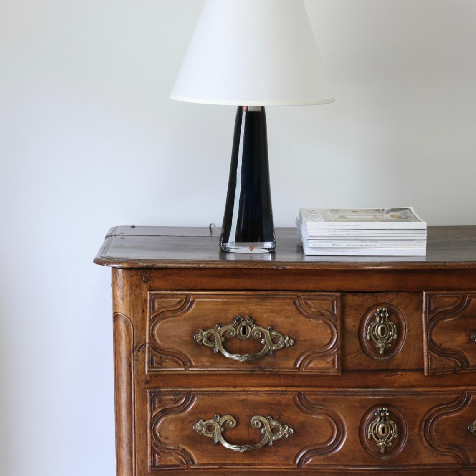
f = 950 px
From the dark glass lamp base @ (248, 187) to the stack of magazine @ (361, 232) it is 0.27 m.
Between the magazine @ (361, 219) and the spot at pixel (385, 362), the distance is 0.32 m.
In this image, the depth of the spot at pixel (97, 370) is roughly 2.57 m.
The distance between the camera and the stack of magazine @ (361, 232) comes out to 2.09 m.
